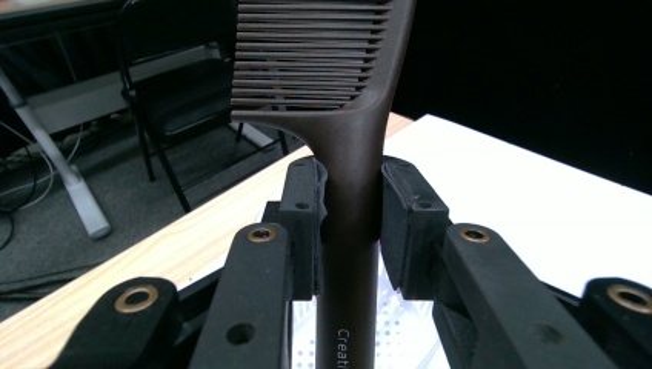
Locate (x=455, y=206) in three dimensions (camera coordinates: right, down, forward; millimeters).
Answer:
(140, 24, 360)

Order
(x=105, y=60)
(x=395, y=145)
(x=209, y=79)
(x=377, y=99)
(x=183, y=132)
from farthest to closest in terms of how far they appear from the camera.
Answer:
(x=105, y=60) > (x=209, y=79) > (x=183, y=132) > (x=395, y=145) > (x=377, y=99)

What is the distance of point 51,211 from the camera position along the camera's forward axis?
1316 millimetres

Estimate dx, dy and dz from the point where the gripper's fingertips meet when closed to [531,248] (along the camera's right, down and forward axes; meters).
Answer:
(0.185, 0.059, 0.204)

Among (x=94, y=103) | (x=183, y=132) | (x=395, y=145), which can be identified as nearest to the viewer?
(x=395, y=145)

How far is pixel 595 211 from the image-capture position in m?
0.35

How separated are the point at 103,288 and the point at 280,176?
0.22 meters

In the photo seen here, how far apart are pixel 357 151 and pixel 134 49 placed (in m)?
0.92

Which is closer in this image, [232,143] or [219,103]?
[219,103]

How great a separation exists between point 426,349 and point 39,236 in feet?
4.91

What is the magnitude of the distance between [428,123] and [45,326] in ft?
1.61

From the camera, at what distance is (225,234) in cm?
36.2

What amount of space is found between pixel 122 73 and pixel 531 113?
1.02 m

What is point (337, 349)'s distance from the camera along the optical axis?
10.9 centimetres

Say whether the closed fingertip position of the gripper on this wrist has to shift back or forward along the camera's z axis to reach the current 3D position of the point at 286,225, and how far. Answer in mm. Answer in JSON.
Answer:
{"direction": "back", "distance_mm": 33}

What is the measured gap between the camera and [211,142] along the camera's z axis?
163.6cm

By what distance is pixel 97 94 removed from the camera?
1299 millimetres

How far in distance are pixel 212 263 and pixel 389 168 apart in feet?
0.91

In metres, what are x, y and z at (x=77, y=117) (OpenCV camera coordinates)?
(-0.976, -0.264, 1.299)

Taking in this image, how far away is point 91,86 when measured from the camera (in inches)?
50.78

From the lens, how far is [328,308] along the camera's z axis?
0.11m

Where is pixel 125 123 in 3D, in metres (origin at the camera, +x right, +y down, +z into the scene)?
(-1.089, -0.331, 1.798)

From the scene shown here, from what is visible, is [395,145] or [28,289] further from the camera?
[28,289]

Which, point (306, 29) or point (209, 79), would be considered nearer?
point (306, 29)

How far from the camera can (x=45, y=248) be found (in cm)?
118.2

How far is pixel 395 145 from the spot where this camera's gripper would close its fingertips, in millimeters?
350

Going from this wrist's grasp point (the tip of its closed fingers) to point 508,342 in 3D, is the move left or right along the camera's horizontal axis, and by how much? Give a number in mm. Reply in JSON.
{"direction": "right", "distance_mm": 17}
